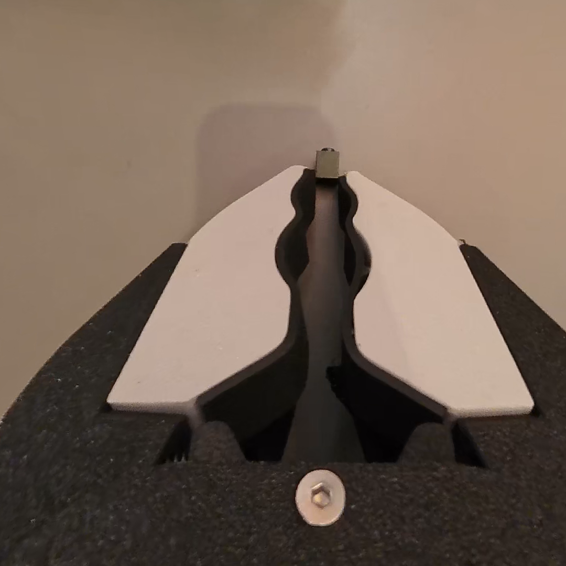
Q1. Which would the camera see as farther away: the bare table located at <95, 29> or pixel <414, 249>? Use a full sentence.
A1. Between the bare table located at <95, 29> and pixel <414, 249>, the more distant from the lens is the bare table located at <95, 29>.

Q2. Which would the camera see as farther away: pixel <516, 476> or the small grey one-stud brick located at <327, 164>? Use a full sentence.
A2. Between pixel <516, 476> and the small grey one-stud brick located at <327, 164>, the more distant from the lens is the small grey one-stud brick located at <327, 164>.

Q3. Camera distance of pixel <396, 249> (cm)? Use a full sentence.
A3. The estimated depth of pixel <396, 249> from the camera is 9.1cm.

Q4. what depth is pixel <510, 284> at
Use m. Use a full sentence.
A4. From the viewpoint of this photo, pixel <510, 284> is 0.082m away.

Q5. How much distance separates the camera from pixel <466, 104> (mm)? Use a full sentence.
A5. Looking through the camera, pixel <466, 104> is about 140mm away.

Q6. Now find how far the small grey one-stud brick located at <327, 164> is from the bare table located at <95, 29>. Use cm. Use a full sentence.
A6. Between the bare table located at <95, 29> and the small grey one-stud brick located at <327, 164>, the distance is 10.6cm.

